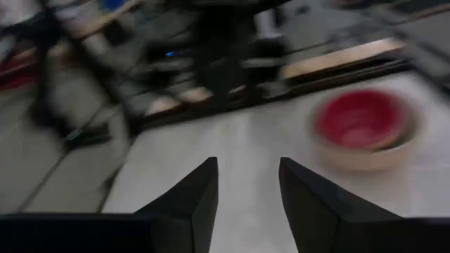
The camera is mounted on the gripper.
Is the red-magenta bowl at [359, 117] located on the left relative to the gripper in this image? no
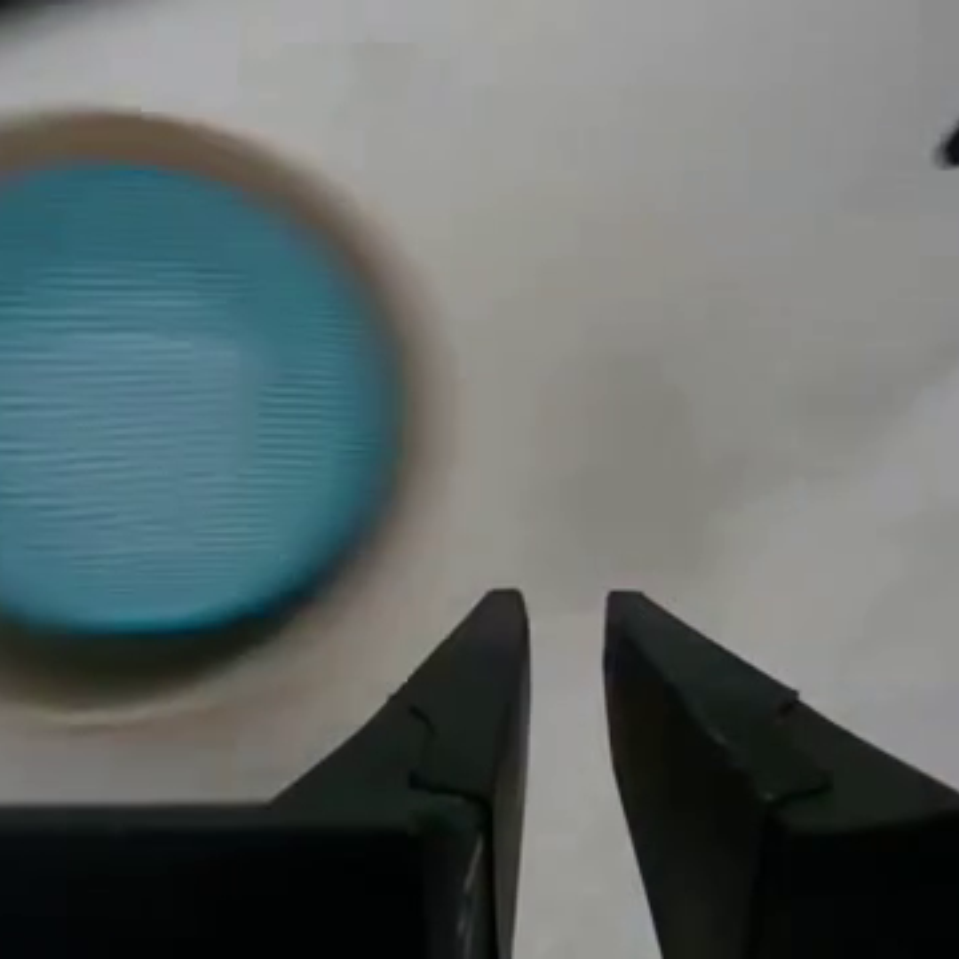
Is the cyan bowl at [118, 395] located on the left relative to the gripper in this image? yes
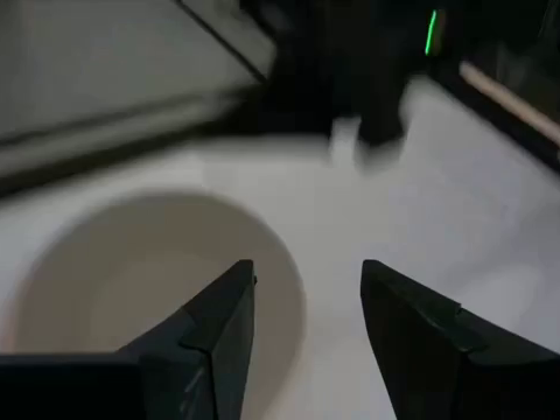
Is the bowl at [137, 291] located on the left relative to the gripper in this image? yes
